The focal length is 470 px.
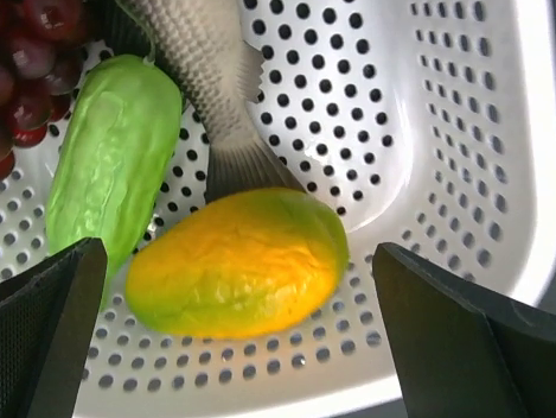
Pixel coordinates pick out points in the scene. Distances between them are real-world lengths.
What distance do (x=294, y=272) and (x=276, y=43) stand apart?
4.07 inches

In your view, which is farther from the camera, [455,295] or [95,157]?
[95,157]

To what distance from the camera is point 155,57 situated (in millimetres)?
189

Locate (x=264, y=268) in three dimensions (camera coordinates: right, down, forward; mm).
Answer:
(-6, 24, 193)

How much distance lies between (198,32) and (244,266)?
0.096 m

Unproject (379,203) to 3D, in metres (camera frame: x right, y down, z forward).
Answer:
(0.052, -0.003, 0.244)

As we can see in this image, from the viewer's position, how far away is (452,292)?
0.098 meters

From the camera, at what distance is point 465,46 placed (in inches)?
6.29

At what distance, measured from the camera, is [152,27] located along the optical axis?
0.582 ft

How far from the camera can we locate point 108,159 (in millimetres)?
185

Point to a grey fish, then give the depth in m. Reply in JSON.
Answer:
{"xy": [184, 12], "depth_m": 0.171}

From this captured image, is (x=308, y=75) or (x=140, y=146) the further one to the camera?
(x=308, y=75)

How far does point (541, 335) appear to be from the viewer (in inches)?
2.86

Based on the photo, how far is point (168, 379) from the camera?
22.0 centimetres

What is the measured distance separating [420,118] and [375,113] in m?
0.021

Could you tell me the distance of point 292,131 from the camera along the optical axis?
0.751 ft

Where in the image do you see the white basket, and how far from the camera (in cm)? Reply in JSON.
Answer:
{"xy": [534, 141], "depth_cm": 14.5}

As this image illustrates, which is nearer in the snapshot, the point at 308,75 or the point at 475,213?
the point at 475,213

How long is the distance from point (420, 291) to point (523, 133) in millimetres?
68
